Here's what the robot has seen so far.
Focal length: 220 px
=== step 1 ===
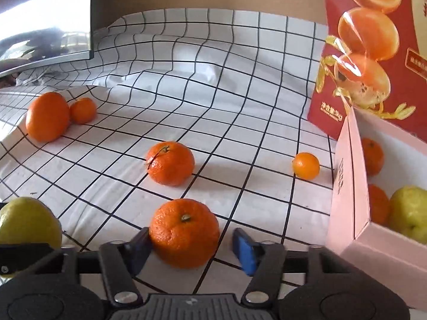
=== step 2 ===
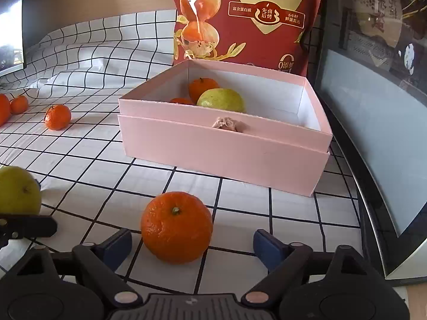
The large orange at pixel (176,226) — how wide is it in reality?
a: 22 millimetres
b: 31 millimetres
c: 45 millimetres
c
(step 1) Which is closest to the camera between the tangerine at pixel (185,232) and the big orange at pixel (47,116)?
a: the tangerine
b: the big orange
a
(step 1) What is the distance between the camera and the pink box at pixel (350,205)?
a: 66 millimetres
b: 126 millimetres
b
